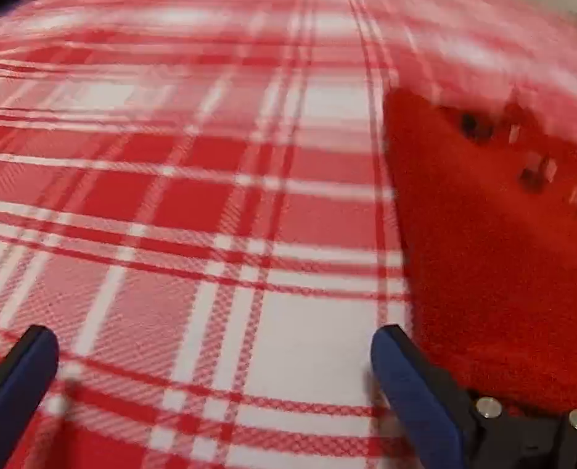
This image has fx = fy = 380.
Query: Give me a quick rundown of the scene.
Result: A red and white plaid cloth is spread across most of the view. A solid red fabric item with some dark spots near its top sits on the right. Two dark blue gripper fingertips show at the lower left and lower right, and parts of the image are blurry.
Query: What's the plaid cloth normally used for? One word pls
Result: Covering
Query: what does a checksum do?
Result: It's a small value computed from data so you can detect whether the data was changed or corrupted.
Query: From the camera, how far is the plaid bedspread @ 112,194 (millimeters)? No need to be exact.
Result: 171
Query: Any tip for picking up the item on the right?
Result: Pinch a fold of fabric gently.
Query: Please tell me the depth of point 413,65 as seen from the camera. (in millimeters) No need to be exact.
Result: 299
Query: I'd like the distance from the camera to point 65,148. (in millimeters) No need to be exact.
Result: 192
